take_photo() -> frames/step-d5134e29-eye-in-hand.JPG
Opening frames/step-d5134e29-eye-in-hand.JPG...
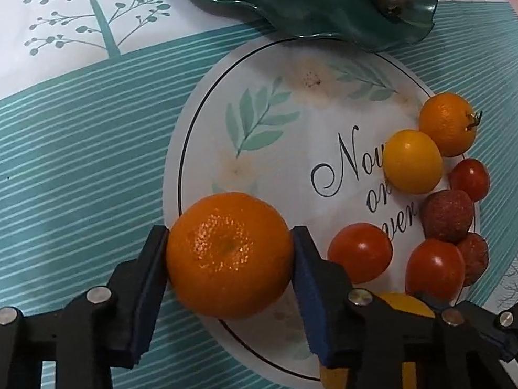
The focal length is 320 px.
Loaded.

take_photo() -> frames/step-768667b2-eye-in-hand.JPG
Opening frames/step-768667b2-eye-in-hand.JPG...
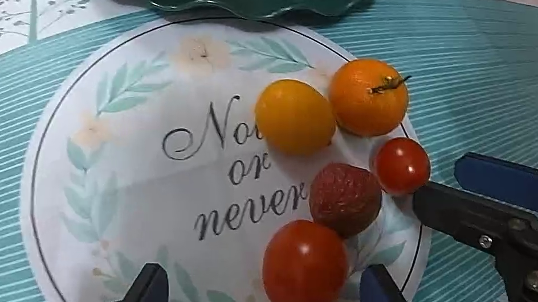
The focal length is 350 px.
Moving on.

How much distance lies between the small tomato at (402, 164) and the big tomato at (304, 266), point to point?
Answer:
0.068 m.
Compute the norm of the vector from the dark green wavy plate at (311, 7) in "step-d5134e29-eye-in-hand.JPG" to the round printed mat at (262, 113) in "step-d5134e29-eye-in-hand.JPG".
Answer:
0.086 m.
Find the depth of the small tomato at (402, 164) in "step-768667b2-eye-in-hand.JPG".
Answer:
0.149 m.
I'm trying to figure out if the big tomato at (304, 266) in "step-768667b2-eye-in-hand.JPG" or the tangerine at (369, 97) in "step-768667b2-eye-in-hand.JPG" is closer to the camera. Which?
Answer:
The big tomato.
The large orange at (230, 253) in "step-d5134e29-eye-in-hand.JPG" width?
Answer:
0.043 m.
